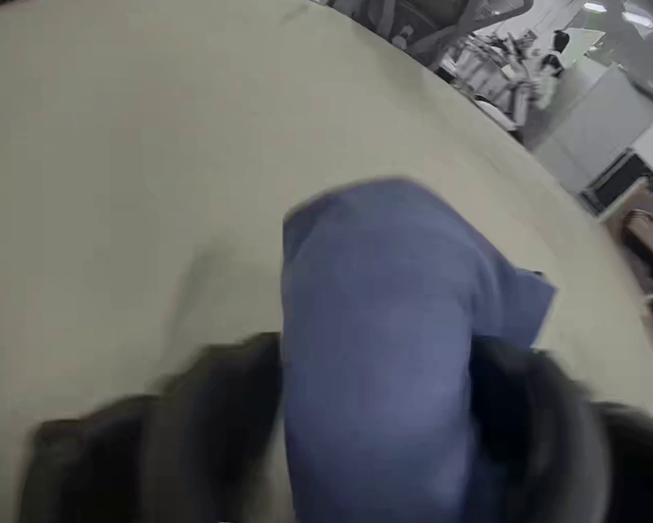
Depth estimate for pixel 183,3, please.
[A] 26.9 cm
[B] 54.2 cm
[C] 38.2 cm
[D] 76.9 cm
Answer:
A
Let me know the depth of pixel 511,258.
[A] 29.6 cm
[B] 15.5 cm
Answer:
A
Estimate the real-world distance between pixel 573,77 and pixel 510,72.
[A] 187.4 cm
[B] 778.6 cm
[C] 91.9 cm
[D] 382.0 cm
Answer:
C
